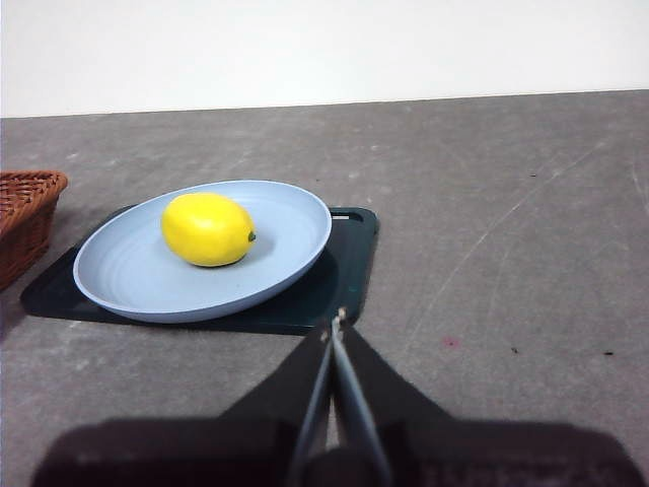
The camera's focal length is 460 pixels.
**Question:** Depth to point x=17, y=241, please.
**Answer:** Point x=17, y=241 sits about 37.3 cm away.

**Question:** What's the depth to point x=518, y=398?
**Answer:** Point x=518, y=398 sits about 25.2 cm away.

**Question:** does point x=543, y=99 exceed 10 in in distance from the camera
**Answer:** Yes

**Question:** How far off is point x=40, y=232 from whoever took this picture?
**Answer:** 40.5 cm.

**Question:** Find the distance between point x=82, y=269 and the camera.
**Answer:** I'd estimate 34.5 cm.

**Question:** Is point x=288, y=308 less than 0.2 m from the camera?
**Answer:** No

